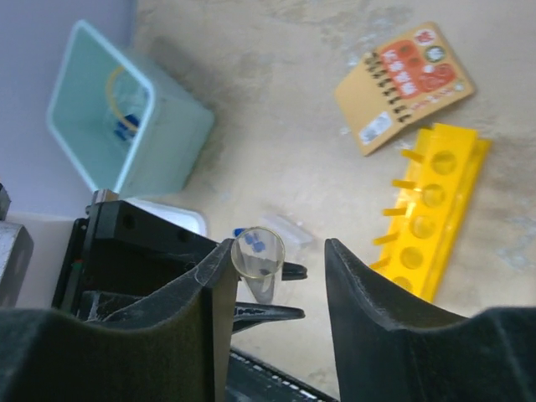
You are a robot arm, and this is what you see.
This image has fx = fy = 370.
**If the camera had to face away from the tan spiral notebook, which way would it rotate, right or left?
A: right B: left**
B

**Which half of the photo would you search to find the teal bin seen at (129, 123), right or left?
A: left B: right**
A

